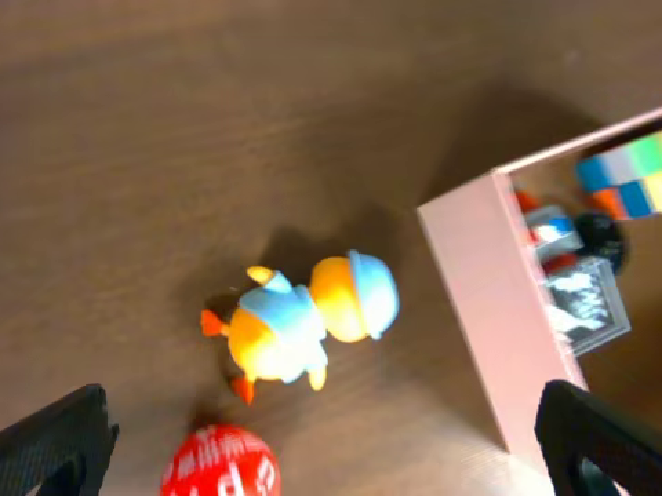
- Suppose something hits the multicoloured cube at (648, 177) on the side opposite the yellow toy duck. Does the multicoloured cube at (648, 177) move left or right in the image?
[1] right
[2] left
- [2]
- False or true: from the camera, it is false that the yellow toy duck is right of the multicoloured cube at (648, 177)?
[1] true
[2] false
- [1]
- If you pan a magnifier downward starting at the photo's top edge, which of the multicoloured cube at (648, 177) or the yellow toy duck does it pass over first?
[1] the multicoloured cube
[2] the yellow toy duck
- [1]
